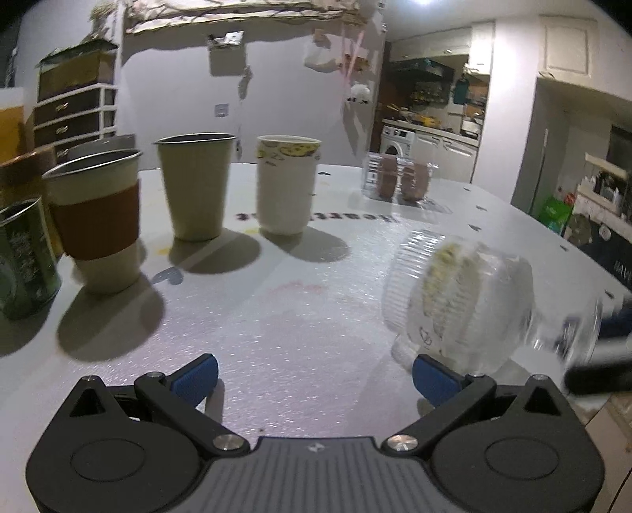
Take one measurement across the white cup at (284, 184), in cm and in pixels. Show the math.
Real size: about 5.6 cm
Edge pixels: (256, 183), (314, 187)
Apparent size = sqrt((314 - 256)^2 + (187 - 183)^2) = 58 px
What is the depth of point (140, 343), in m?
0.156
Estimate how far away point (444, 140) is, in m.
2.011
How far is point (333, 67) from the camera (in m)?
0.959
